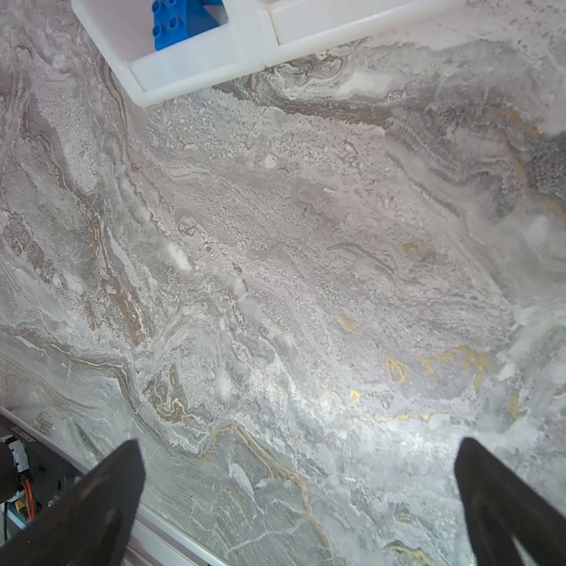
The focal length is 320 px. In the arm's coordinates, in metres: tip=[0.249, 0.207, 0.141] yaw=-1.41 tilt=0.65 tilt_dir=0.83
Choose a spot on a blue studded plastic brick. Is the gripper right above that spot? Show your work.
Blue studded plastic brick: at (182, 18)
Spot straight below the gripper: (376, 362)
Gap right in the image ≈ -0.124 m
Gap up in the image ≈ 0.225 m
Image right, in the arm's axes = (cos(yaw), sin(yaw)) = (cos(-1.41), sin(-1.41)) = (0.160, -0.987)
Image up, in the arm's axes = (-sin(yaw), cos(yaw)) = (0.987, 0.160)
Move = gap right × image right + gap up × image up = -0.124 × (0.160, -0.987) + 0.225 × (0.987, 0.160) = (0.202, 0.158) m
Target = tip + move = (0.249, 0.207) + (0.202, 0.158) = (0.451, 0.365) m
Distance to move = √(0.202² + 0.158²) = 0.256 m
Lined up (within 0.02 m)? 0.256 ≥ 0.02, so no
